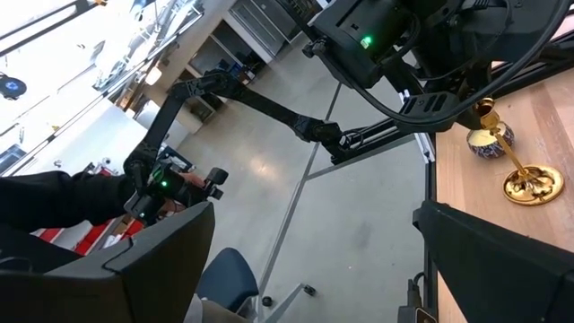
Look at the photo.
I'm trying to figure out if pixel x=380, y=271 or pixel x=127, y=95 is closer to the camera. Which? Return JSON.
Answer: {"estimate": "pixel x=380, y=271"}
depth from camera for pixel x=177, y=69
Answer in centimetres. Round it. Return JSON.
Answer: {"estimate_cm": 546}
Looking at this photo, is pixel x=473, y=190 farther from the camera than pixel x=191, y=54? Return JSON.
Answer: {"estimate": false}
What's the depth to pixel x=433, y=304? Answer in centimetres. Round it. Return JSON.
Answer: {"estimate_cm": 39}
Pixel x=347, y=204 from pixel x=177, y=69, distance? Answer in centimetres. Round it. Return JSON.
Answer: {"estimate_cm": 471}
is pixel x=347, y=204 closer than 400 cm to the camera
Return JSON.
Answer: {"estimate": true}
